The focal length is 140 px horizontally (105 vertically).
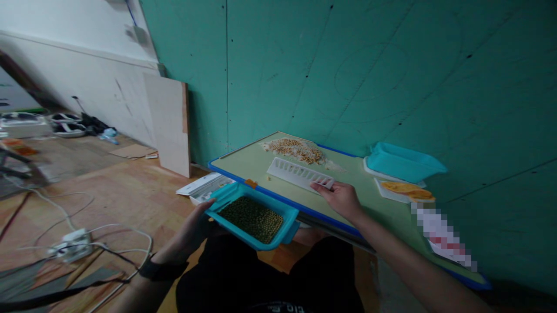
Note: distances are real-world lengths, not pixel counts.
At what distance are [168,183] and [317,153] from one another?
129.6cm

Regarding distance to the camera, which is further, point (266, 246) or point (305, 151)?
point (305, 151)

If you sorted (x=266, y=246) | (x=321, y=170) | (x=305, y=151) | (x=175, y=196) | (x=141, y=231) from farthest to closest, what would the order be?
(x=175, y=196), (x=141, y=231), (x=305, y=151), (x=321, y=170), (x=266, y=246)

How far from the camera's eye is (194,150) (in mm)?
1268

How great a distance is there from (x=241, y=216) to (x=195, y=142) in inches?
42.60

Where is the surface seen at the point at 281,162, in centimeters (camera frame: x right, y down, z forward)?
(0.4, 2.0, 30.2)

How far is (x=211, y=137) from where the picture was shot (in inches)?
40.82

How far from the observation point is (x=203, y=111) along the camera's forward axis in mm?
906

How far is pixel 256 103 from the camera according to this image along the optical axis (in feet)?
2.276

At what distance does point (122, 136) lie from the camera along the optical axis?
5.583 ft

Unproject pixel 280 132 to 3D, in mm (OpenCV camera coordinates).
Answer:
(7, -159, 717)

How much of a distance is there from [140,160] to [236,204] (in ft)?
5.195

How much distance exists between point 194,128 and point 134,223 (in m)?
0.921

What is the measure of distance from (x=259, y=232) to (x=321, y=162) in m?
0.349

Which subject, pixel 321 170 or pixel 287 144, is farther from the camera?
pixel 287 144

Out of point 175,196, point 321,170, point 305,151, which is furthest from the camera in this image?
point 175,196

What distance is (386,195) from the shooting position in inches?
15.89

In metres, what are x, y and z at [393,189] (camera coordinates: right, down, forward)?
(0.360, 0.141, 0.428)

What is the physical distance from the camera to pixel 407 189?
429mm

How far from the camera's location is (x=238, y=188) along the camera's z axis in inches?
15.42

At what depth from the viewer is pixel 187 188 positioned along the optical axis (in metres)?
1.048

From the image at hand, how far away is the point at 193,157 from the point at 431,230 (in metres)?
1.618

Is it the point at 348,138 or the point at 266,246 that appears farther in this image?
the point at 348,138
